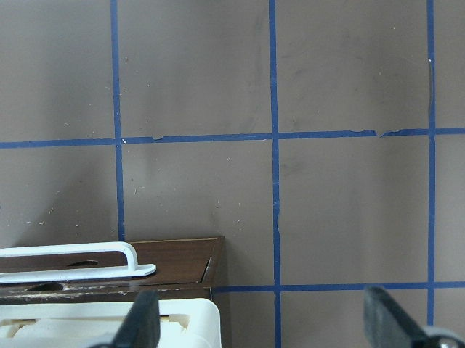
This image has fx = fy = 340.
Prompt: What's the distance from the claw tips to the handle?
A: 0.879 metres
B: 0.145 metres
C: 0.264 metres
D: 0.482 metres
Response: C

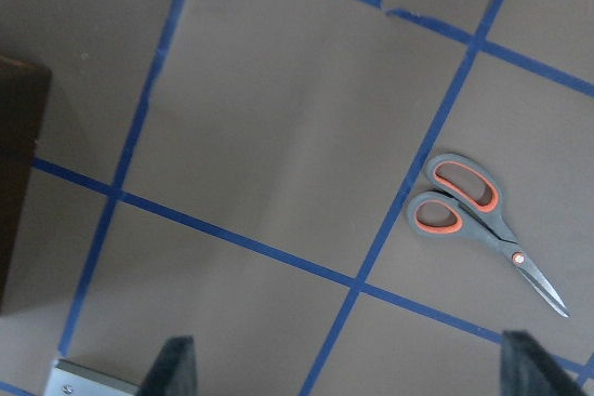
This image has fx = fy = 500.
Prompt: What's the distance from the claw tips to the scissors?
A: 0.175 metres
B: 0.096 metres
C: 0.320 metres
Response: C

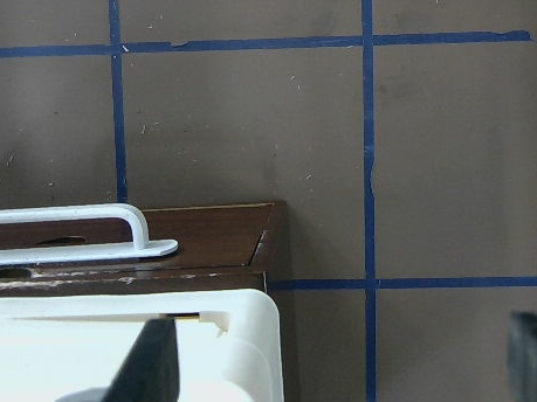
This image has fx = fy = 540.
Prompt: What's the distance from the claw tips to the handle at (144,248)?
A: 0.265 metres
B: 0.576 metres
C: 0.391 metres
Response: A

